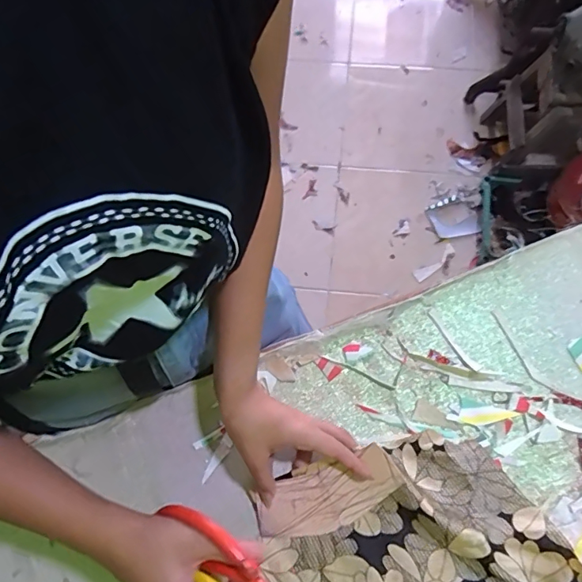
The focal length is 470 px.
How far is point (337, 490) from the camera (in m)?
0.42
